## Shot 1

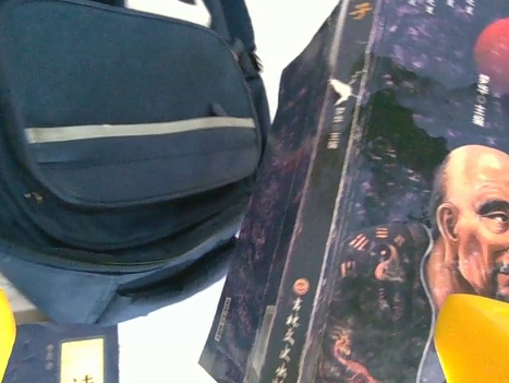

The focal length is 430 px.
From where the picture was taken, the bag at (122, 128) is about 30.5 cm away.
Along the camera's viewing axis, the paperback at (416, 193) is 15.3 cm out.
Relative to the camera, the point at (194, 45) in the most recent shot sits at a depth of 39.9 cm.
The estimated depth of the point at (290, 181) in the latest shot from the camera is 16.7 cm.
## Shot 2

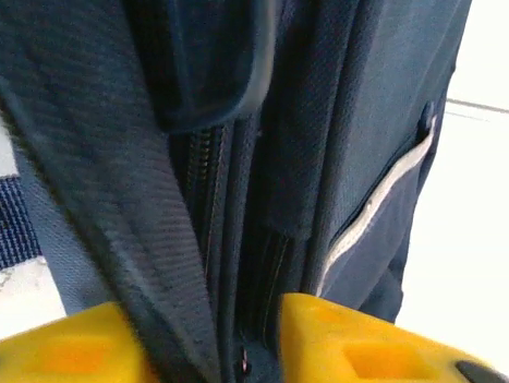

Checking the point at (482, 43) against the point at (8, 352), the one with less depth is the point at (8, 352).
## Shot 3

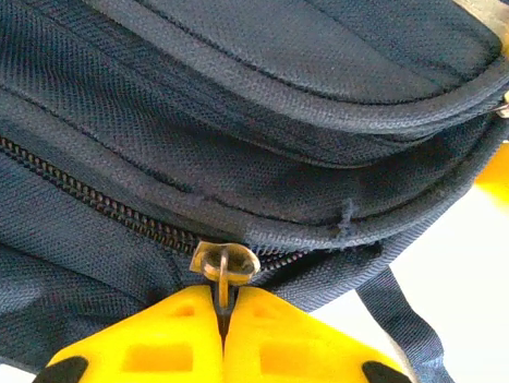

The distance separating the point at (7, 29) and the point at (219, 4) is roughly 4.5 cm.
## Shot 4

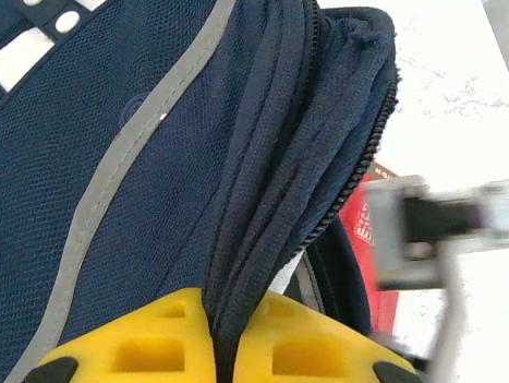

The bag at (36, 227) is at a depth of 15.6 cm.
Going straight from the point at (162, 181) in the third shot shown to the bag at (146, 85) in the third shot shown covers 2.0 cm.
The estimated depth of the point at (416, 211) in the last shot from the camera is 14.7 cm.
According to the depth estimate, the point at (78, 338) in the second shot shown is 6.9 cm from the camera.
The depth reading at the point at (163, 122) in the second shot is 7.1 cm.
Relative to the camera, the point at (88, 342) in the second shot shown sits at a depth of 6.9 cm.
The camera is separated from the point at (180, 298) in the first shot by 33.2 cm.
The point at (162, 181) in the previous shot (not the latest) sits 8.6 cm from the camera.
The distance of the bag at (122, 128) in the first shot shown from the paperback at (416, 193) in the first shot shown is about 22.0 cm.
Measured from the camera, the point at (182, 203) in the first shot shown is 34.6 cm away.
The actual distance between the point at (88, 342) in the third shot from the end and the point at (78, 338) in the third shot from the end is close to 0.2 cm.
